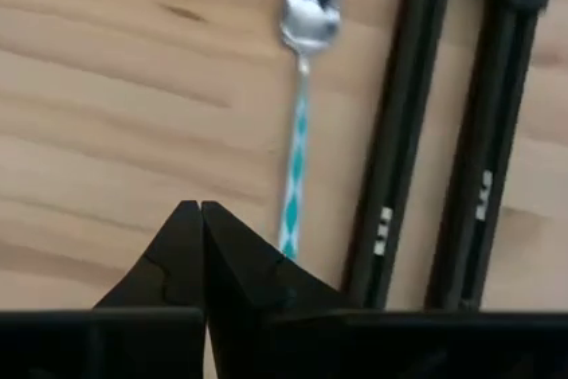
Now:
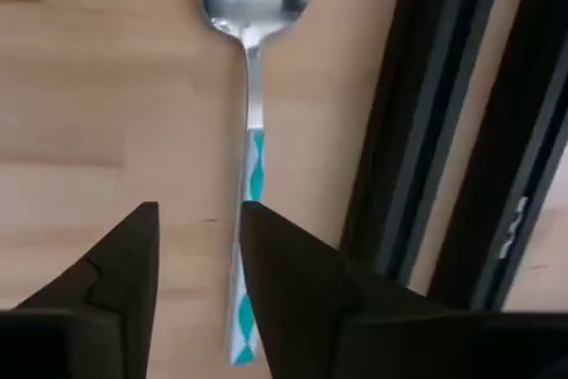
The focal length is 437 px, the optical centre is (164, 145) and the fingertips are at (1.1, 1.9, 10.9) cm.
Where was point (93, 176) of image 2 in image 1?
[213, 109]
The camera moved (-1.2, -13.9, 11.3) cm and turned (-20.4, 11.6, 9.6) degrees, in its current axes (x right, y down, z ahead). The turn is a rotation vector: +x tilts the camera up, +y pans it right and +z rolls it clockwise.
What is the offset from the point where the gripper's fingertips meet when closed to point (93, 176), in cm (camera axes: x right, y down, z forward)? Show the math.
In image 1: (213, 109)
Lens distortion: small
Without the rotation = (213, 109) rotated by (20.4, -11.6, -9.6) degrees = (103, -60)
Parallax in y = -60 - 176 = -236 px
Pixels from centre = -60 - 145 = -205 px
Depth = (focal length * move down - pixels from centre * move ahead) / parallax = (437 * (-13.9) - (-205) * 11.3) / (-236) = (-6074.3 - (-2316.5)) / (-236) = -3757.8 / (-236) = 15.9 cm
Right of the camera = (x - centre x) * depth / focal length = (93 - 164) * 15.9 / 437 = -2.6 cm
Down from the camera = (y - centre y) * depth / focal length = (176 - 145) * 15.9 / 437 = 1.1 cm
Offset = (right, down, depth) - fingertips = (-2.6, 1.1, 15.9) - (1.1, 1.9, 10.9) = (-3.7, -0.8, 5.0) cm
Between the fingers? no
